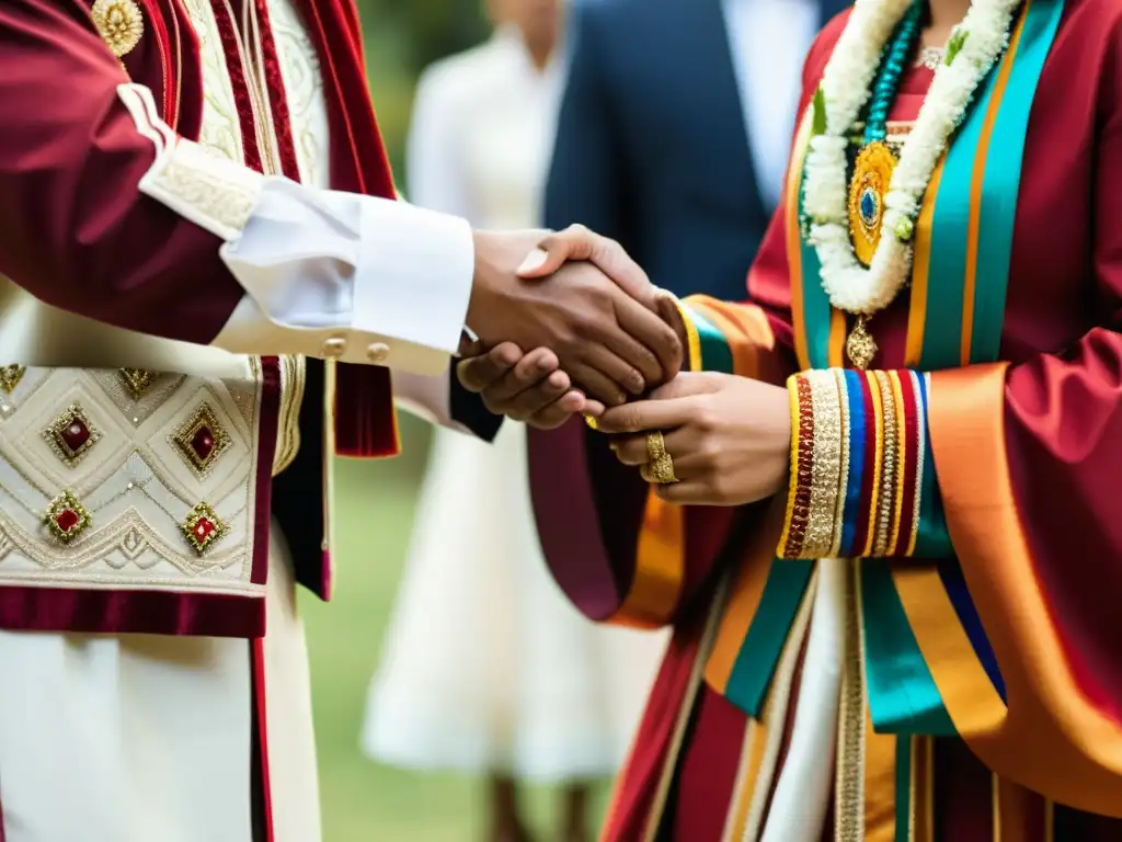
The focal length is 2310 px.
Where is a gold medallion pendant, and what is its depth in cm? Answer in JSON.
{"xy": [868, 232], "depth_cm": 147.1}
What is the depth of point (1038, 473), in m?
1.381
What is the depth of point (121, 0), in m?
1.352
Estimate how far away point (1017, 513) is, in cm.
138.0
